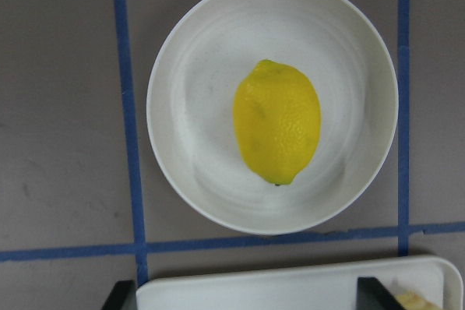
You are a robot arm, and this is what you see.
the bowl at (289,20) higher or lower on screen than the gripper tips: higher
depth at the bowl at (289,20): 29.2 centimetres
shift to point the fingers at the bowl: right by 4.6 centimetres / up by 15.6 centimetres
